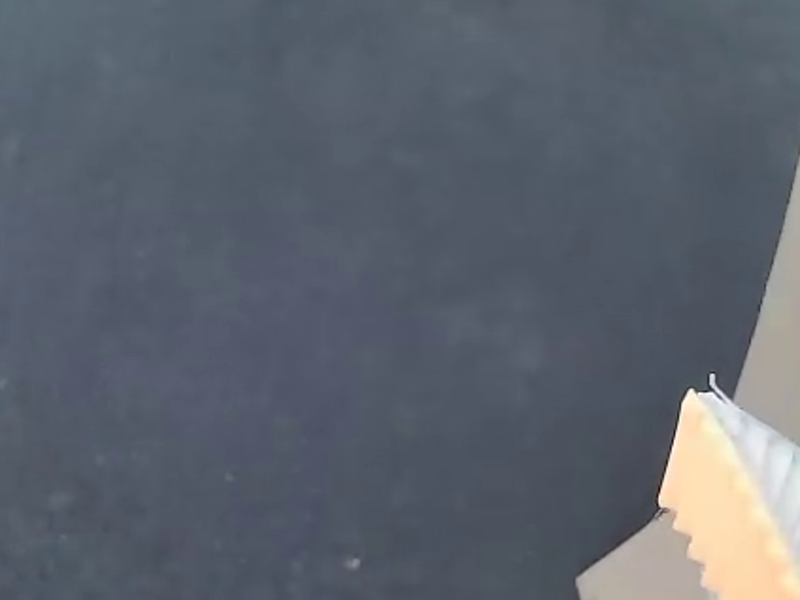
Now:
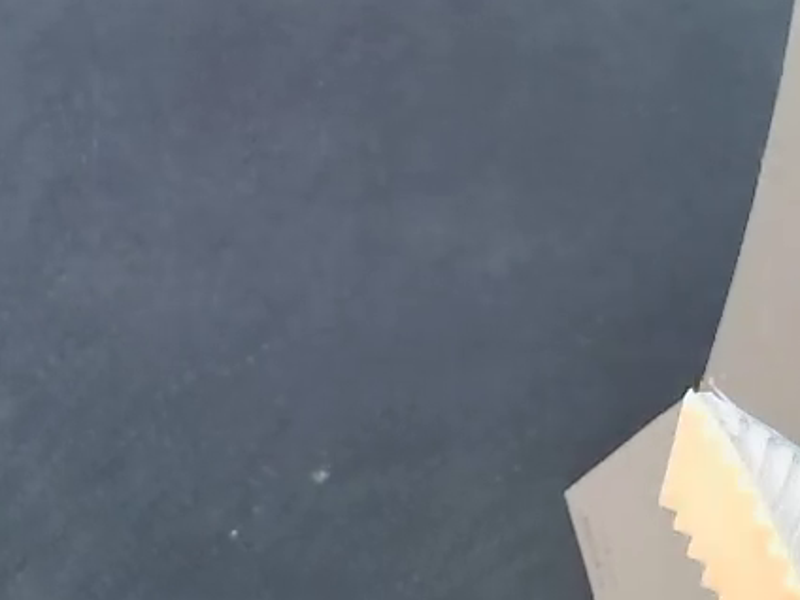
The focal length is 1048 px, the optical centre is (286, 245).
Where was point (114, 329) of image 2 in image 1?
[160, 426]
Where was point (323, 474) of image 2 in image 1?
[356, 562]
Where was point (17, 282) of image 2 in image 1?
[70, 380]
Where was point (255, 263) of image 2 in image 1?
[292, 366]
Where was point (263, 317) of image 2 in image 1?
[299, 418]
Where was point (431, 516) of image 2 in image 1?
out of view
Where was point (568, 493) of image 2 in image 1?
[580, 579]
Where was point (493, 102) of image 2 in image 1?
[517, 210]
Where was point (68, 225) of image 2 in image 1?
[118, 327]
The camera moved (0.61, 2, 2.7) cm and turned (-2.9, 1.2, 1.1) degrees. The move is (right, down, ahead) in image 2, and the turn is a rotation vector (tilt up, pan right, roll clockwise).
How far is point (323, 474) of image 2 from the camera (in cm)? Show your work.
In image 1: (356, 562)
Lens distortion: too large to triangulate
Estimated depth ~ 34.0 cm
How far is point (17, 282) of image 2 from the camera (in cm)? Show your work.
In image 1: (70, 380)
Lens distortion: too large to triangulate
Estimated depth ~ 35.6 cm
